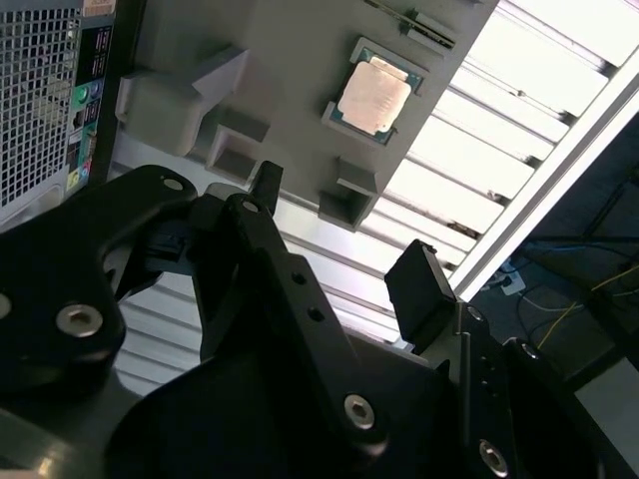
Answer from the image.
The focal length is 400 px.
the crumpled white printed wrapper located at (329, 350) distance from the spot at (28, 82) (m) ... no crumpled white printed wrapper in view
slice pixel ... no slice in view
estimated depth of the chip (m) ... 0.28
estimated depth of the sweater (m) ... not in frame
